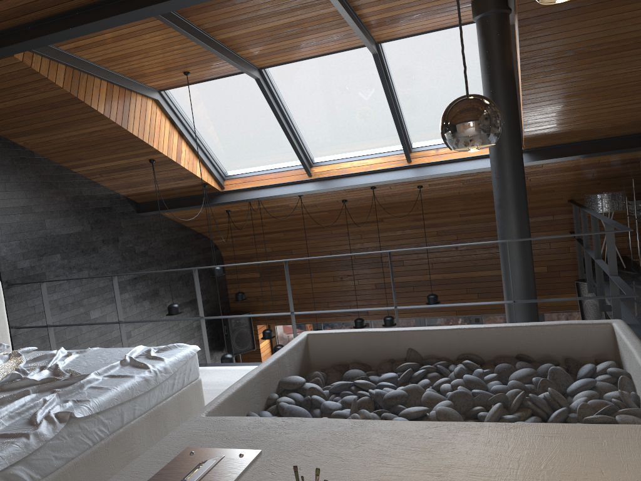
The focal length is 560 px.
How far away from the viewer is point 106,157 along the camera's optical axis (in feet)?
21.6

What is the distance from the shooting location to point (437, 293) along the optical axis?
9049 mm

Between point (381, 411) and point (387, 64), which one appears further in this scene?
point (387, 64)

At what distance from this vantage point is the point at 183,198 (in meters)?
7.91

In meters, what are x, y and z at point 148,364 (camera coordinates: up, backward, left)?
(-0.68, -3.05, 0.94)

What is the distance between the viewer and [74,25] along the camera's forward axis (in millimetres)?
4077

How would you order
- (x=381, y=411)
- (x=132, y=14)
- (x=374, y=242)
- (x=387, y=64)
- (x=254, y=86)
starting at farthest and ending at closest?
(x=374, y=242) > (x=254, y=86) > (x=387, y=64) > (x=132, y=14) > (x=381, y=411)

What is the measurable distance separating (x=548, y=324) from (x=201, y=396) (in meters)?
2.03

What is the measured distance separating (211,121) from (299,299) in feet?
13.1

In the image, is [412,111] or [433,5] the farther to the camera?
[412,111]

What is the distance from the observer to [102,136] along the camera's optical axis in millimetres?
6047

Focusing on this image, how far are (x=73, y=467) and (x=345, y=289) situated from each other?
734 cm

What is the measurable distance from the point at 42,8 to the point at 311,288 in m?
6.53

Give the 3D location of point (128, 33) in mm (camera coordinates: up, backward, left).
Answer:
(1803, -4866, 1687)

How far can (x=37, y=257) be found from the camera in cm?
635

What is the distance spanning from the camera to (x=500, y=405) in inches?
90.3

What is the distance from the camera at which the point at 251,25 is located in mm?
4917

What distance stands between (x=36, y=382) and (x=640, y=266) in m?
7.06

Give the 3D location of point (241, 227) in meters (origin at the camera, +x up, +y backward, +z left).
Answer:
(0.20, -9.30, 1.32)

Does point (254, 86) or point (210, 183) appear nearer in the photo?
point (254, 86)

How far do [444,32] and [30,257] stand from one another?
16.7ft

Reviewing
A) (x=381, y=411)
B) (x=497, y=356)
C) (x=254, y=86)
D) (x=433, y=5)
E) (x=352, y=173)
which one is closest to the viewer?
(x=381, y=411)

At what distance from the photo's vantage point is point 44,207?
651cm
